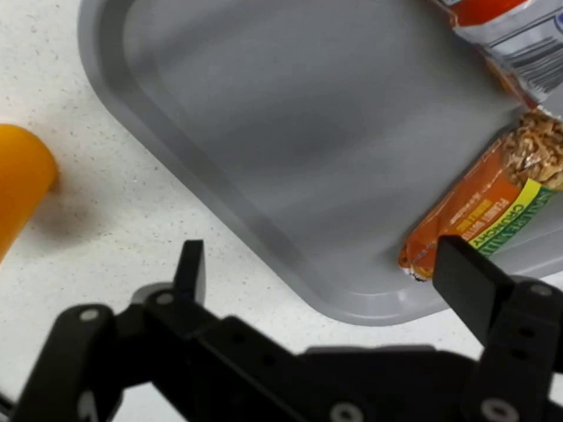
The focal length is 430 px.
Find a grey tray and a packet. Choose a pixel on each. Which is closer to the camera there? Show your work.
Grey tray: pixel (318, 109), depth ≈ 24.8 cm
Packet: pixel (536, 160), depth ≈ 22.1 cm
Comparison: 22.1 < 24.8
Answer: packet
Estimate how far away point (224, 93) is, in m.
0.252
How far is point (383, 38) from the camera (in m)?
0.220
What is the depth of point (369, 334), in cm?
36.5
